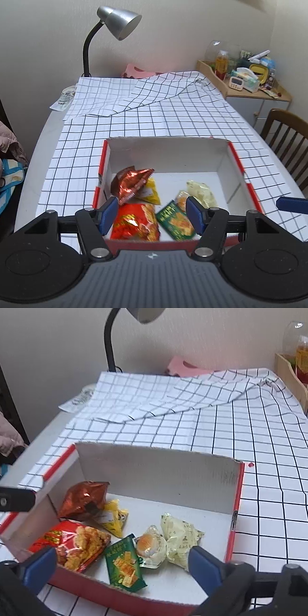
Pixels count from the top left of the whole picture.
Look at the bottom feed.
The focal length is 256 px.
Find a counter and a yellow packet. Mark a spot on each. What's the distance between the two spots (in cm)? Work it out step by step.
Counter: at (283, 497), depth ≈ 39.0 cm
Yellow packet: at (115, 521), depth ≈ 39.1 cm
Difference across the image ≈ 29.9 cm
Depth difference = 39.1 - 39.0 = 0.1 cm
Straight-line distance = sqrt(difference across the image^2 + depth difference^2) = sqrt(29.9^2 + 0.1^2) = 29.9 cm
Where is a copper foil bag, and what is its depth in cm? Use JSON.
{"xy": [83, 499], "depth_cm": 36.5}
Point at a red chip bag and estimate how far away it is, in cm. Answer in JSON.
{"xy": [74, 546], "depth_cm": 32.4}
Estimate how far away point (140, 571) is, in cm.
31.8
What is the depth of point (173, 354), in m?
0.896
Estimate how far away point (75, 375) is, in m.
1.046
